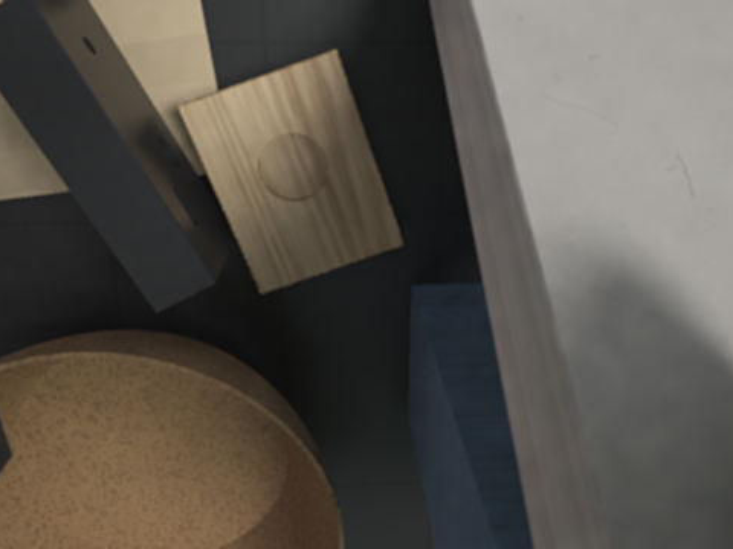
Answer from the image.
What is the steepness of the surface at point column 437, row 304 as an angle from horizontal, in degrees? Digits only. 90
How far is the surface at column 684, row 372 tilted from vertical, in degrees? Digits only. 33
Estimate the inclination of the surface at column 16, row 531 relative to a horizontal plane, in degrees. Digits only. 63
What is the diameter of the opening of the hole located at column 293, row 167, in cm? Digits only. 2.2
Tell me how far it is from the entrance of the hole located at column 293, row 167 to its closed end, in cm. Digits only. 0.4
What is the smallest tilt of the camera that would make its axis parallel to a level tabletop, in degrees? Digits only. 69
